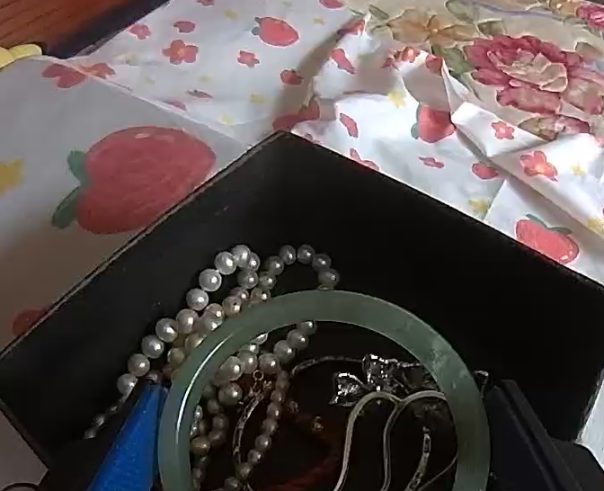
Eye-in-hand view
A string stretched from the point at column 147, row 475 to the black open box @ column 420, row 220 would measure 10.6 centimetres.
The z-distance from the camera to the black open box @ column 420, row 220 is 16.4 centimetres.
Comparing the silver hairpin @ column 386, row 469 and the point at column 153, row 454, the more distant object is the silver hairpin @ column 386, row 469.
Checking the point at column 147, row 475 against the point at column 447, row 168, the one with less depth is the point at column 147, row 475.
